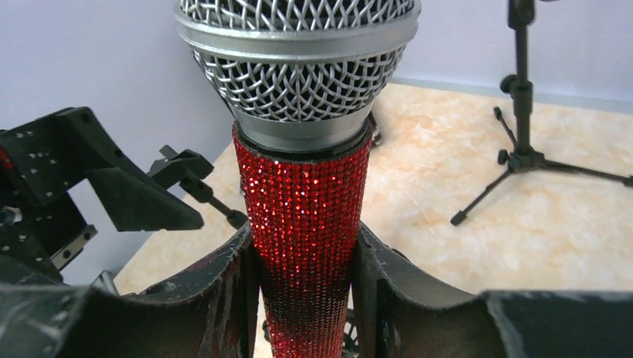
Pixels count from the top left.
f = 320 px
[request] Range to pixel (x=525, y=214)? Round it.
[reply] About 41 centimetres
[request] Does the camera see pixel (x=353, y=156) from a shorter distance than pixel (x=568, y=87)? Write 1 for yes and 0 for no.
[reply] 1
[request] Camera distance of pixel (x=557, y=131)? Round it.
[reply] About 46 centimetres
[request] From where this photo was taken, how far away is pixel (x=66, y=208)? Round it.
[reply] About 24 centimetres
